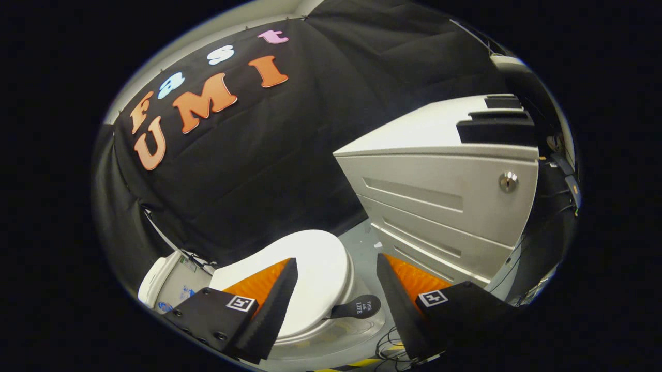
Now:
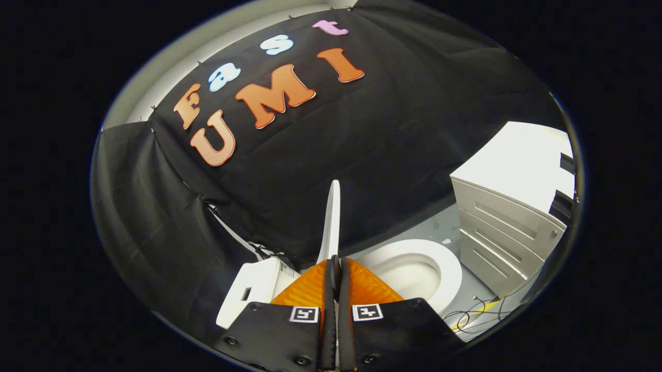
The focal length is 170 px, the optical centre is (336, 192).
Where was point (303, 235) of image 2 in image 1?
[228, 243]
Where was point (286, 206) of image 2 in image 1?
[207, 211]
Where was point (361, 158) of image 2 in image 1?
[275, 160]
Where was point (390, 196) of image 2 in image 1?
[309, 199]
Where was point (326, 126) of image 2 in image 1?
[242, 130]
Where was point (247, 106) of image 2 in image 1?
[179, 112]
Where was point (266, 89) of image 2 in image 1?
[196, 97]
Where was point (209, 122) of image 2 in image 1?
[149, 127]
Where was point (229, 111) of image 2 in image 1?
[166, 117]
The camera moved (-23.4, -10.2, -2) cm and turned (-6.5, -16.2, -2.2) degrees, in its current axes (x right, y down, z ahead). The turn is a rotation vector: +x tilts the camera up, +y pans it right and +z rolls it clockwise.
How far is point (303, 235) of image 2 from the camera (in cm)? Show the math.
In image 1: (228, 243)
Lens distortion: too large to triangulate
Estimated depth ≈ 125.2 cm
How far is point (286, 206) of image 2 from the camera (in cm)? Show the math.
In image 1: (207, 211)
Lens distortion: too large to triangulate
Estimated depth ≈ 111.6 cm
